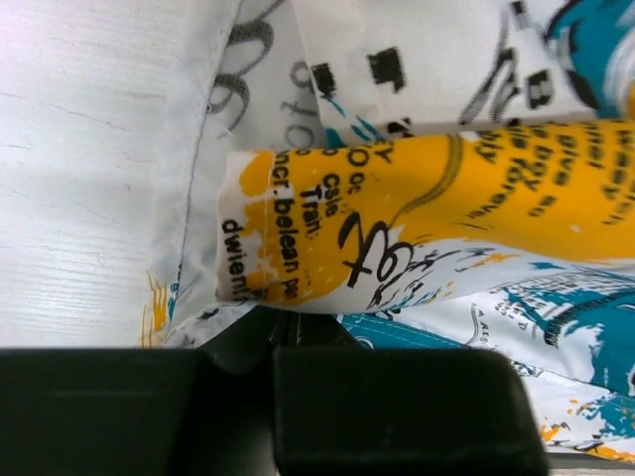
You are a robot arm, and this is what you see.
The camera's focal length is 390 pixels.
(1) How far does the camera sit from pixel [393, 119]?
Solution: About 3.4 inches
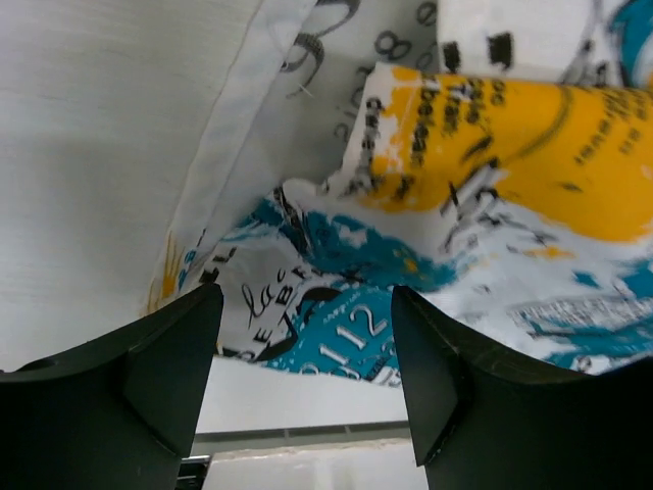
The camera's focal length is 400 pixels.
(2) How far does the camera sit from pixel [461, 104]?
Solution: About 4.2 inches
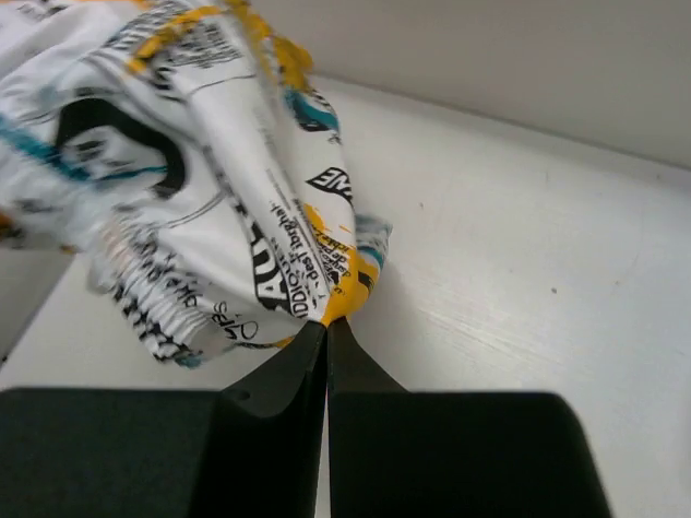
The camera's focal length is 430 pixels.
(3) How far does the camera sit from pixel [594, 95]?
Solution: About 19.5 inches
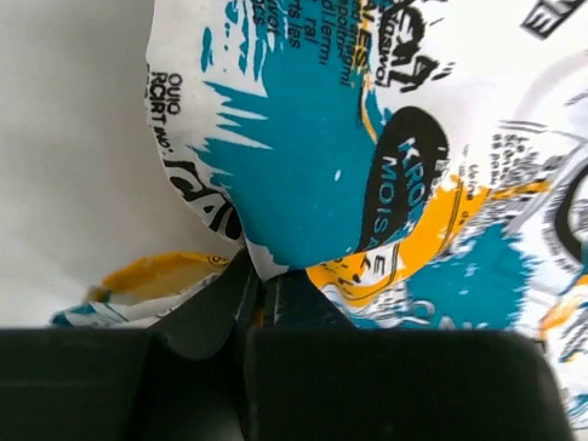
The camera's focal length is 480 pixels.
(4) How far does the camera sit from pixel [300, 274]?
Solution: About 4.4 inches
